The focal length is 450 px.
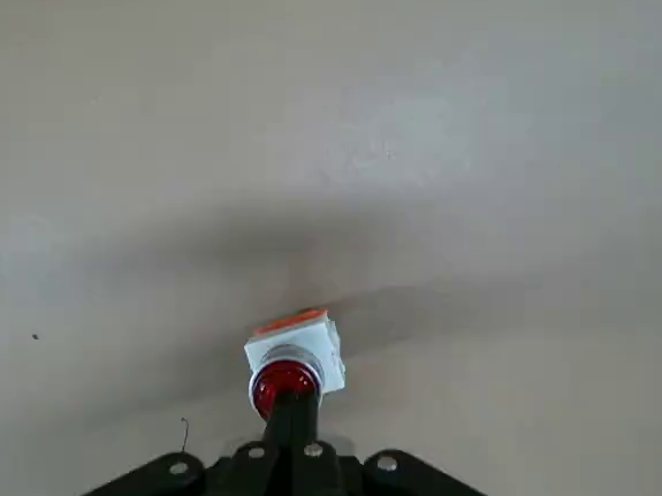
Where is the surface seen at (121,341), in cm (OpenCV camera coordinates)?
(-11.3, 5.0, 23.7)

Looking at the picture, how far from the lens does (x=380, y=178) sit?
22.3 cm

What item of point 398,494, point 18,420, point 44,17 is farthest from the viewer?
point 18,420

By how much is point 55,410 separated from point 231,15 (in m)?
0.23

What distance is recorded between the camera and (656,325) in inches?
9.05

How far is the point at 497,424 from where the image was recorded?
23.8 cm

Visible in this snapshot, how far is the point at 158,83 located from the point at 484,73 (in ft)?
0.52

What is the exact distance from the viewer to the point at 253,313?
233mm

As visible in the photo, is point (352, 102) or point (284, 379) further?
point (352, 102)

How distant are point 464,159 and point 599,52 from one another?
80 mm

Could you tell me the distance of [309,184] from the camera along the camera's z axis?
224 millimetres

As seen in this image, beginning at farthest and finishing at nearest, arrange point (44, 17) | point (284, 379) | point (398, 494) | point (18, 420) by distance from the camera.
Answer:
point (18, 420) > point (44, 17) > point (284, 379) > point (398, 494)

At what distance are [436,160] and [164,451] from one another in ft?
0.71

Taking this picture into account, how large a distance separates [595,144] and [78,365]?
0.29 meters

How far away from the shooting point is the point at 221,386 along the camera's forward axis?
0.24 m

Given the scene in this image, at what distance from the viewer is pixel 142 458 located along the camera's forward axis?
0.805 feet

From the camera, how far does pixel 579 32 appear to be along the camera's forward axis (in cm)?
21.3

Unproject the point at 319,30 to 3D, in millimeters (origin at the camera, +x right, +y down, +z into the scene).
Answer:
(-6, -105, 215)

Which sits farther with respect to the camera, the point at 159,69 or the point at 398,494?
the point at 159,69

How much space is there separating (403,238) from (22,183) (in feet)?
0.65

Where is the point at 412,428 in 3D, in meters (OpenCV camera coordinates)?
(0.044, 0.098, 0.240)

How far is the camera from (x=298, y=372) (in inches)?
6.42

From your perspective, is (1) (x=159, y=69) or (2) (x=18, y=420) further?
(2) (x=18, y=420)
